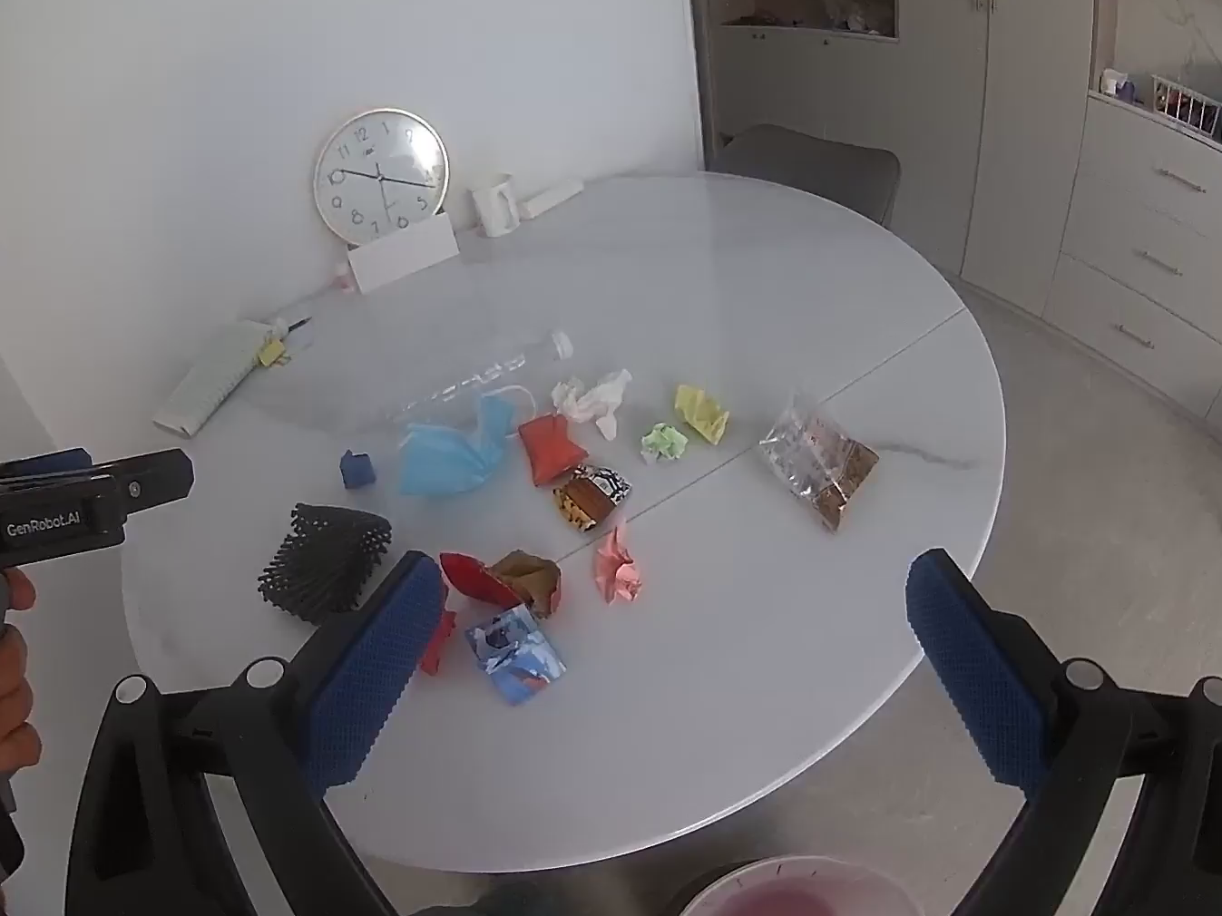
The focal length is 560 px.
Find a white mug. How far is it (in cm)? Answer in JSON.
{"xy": [495, 209], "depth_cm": 91.3}
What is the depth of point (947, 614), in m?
0.088
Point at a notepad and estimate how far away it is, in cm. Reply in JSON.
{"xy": [229, 360], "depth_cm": 69.7}
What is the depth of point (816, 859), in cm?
39.6
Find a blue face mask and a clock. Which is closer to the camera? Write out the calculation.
Blue face mask: at (445, 462), depth ≈ 47.0 cm
Clock: at (380, 180), depth ≈ 82.3 cm
Compare the depths: 47.0 < 82.3
Closer: blue face mask
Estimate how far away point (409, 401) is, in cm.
61.0
